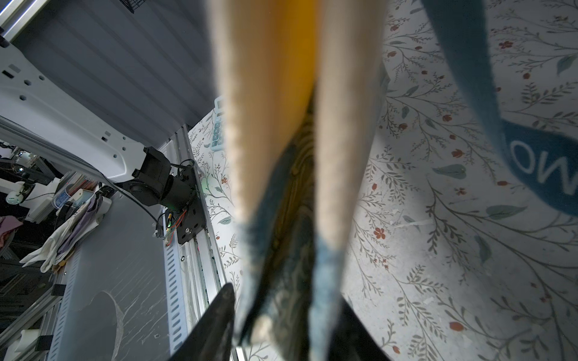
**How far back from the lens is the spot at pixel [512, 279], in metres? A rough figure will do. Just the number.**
0.19

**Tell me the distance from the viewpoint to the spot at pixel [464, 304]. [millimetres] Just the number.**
199

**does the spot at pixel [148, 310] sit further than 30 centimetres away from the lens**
yes

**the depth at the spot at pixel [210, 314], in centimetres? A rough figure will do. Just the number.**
7

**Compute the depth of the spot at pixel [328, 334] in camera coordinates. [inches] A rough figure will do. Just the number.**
3

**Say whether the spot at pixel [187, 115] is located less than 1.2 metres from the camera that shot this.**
yes

